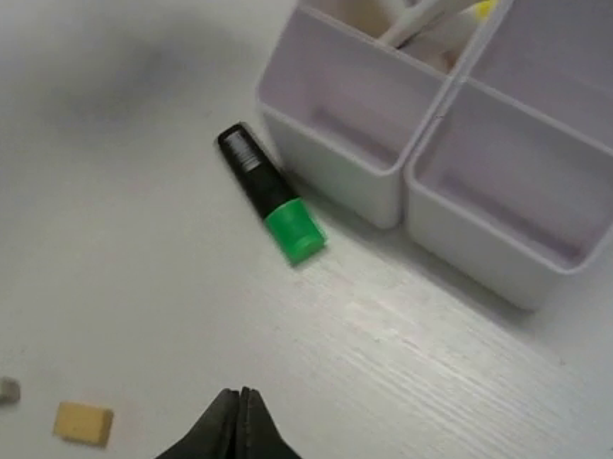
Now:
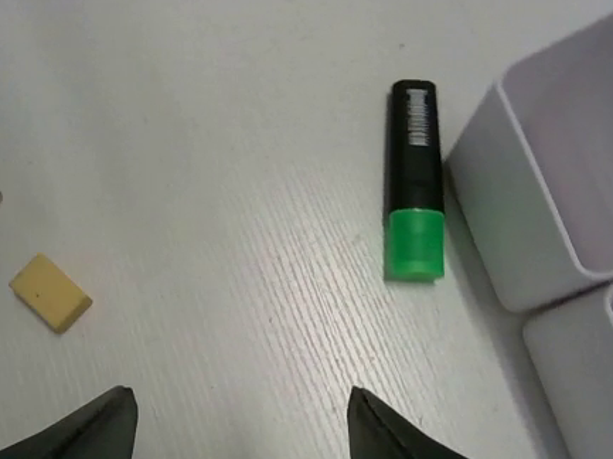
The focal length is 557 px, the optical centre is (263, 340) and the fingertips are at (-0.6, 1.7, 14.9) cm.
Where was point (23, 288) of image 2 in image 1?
[63, 430]
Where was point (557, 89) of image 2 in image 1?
[308, 77]
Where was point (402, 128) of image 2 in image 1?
[237, 164]
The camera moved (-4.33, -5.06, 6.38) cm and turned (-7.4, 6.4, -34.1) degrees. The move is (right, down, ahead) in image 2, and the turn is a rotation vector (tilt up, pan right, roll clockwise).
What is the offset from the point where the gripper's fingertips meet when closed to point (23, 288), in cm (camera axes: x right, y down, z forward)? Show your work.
In image 1: (63, 430)
Lens distortion: small
Without the rotation = (63, 430) rotated by (7.4, -6.4, 34.1) degrees = (-3, 212)
Shift in y = 212 - 288 = -76 px
Pixels from centre = 212 - 340 = -128 px
Depth = (focal length * move down - pixels from centre * move ahead) / shift = (557 * (-5.06) - (-128) * 6.38) / (-76) = (-2818.42 - (-816.64)) / (-76) = -2001.78 / (-76) = 26.3 cm
Right of the camera ≈ -11.5 cm
Down from the camera ≈ -2.5 cm
Offset = (right, down, depth) - fingertips = (-11.5, -2.5, 26.3) - (-0.6, 1.7, 14.9) = (-10.9, -4.2, 11.4) cm
Would closing now pinch that exact spot? no
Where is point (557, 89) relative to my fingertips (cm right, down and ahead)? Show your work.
In image 1: (308, 77)
Lens distortion: small
Without the rotation = (308, 77) rotated by (7.4, -6.4, 34.1) degrees = (418, 51)
Shift in x = 418 - 557 = -139 px
Pixels from centre = 418 - 263 = 155 px
Depth = (focal length * move right - pixels from centre * move ahead) / shift = (557 * (-4.33) - 155 * 6.38) / (-139) = (-2411.81 - 988.9) / (-139) = -3400.71 / (-139) = 24.5 cm
Right of the camera ≈ 13.1 cm
Down from the camera ≈ -11.2 cm
Offset = (right, down, depth) - fingertips = (13.1, -11.2, 24.5) - (-0.6, 1.7, 14.9) = (13.7, -12.9, 9.6) cm
Would closing now pinch that exact spot? no
